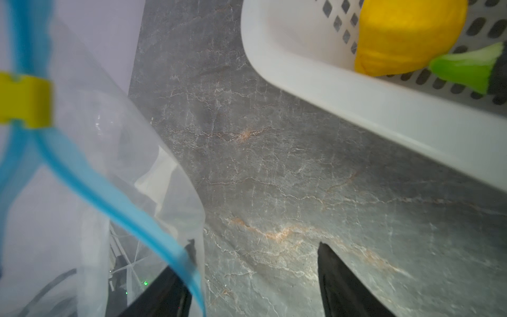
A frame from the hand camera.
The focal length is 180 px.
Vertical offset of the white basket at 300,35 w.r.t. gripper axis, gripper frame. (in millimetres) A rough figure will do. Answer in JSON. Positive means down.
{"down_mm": -97}
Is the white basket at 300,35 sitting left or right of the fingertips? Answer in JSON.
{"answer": "right"}
